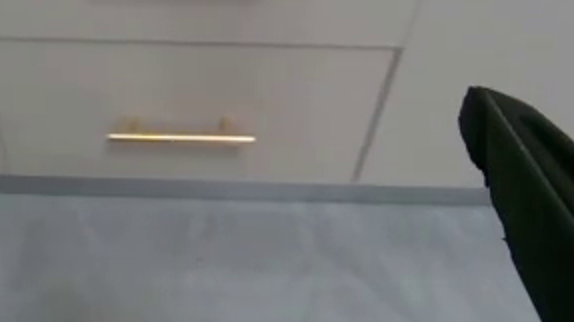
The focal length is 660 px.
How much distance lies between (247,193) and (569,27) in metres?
0.39

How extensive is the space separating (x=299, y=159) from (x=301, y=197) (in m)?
0.07

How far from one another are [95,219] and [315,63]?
330mm

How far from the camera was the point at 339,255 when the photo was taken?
80.9 cm

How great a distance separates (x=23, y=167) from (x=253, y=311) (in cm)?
32.4

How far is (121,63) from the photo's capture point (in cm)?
63.8

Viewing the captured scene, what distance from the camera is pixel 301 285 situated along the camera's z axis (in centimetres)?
77.7

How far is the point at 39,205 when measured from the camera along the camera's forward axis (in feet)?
2.55

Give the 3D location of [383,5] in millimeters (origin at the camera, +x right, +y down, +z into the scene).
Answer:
(85, -142, 612)

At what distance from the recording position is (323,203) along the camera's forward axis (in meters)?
0.85

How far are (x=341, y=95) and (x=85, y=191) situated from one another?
339mm

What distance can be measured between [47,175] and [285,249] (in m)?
0.30

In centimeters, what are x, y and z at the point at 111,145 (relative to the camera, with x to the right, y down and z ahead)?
(-20.5, -1.9, 75.2)

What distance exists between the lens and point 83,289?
0.73 m

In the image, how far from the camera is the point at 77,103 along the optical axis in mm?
681

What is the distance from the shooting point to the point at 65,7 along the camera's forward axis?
0.57 meters

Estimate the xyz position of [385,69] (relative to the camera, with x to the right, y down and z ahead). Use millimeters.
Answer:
(95, -92, 678)

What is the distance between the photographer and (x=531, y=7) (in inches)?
24.98
